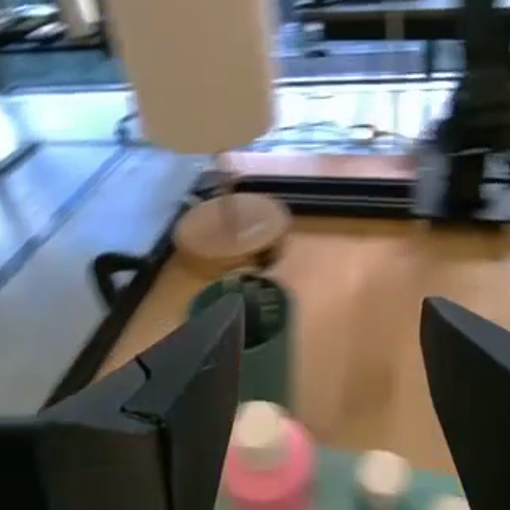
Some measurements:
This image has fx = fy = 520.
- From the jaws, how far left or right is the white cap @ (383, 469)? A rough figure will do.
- right by 47mm
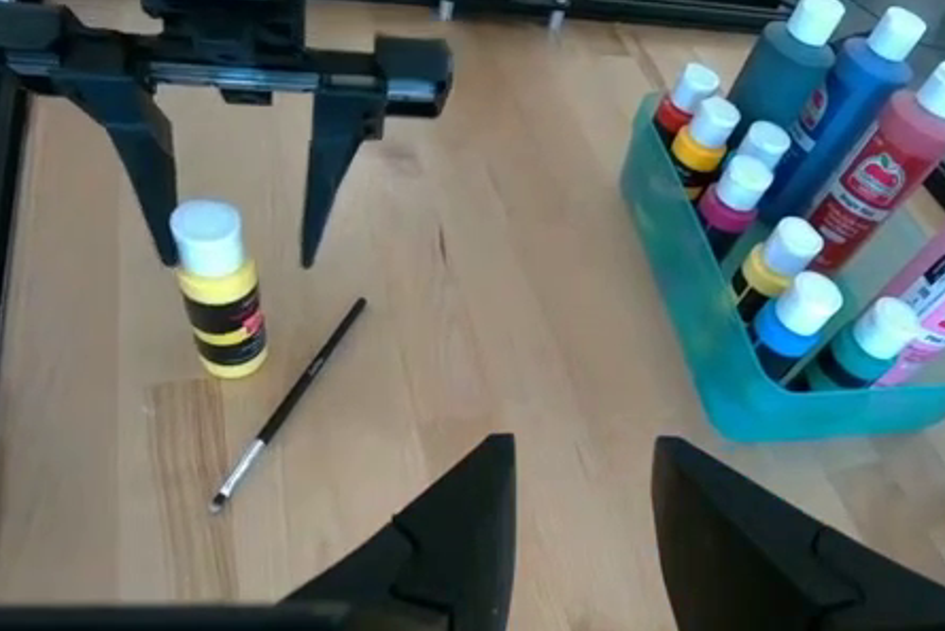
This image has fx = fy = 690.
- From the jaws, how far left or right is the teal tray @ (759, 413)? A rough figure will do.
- right by 117mm
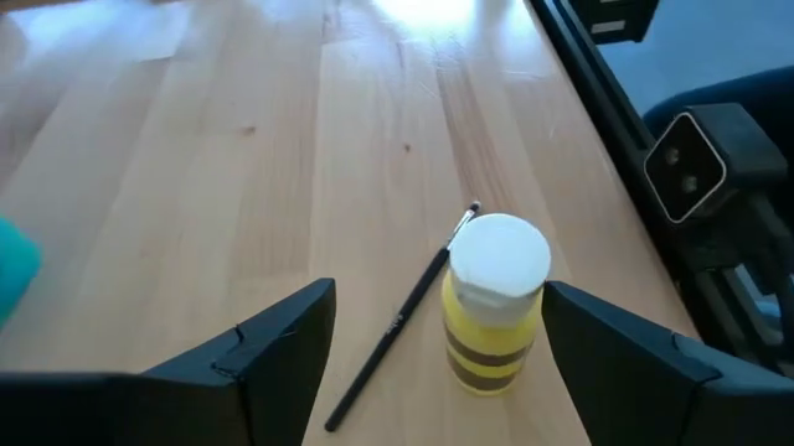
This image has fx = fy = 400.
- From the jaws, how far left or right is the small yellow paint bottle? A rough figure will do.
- right by 17mm
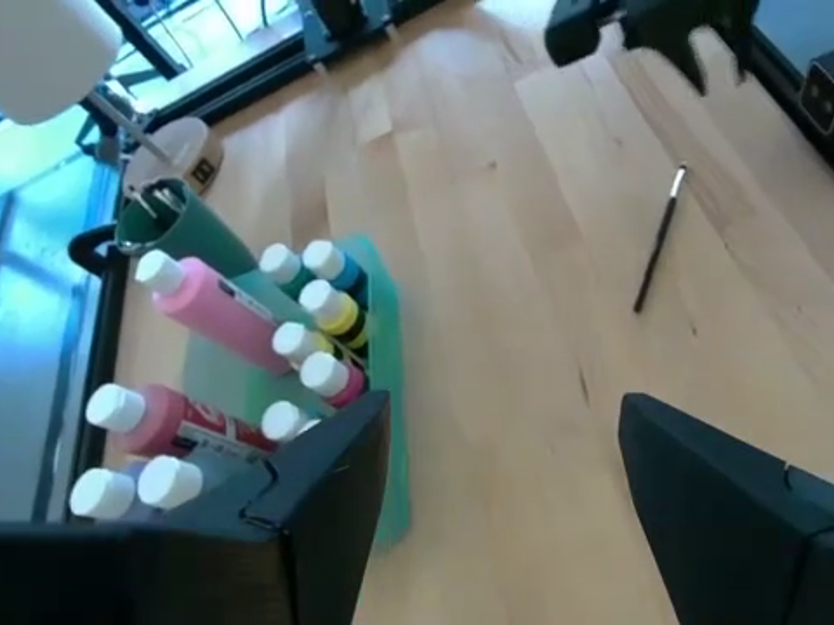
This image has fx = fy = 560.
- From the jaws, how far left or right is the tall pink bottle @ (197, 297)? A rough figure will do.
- left by 203mm
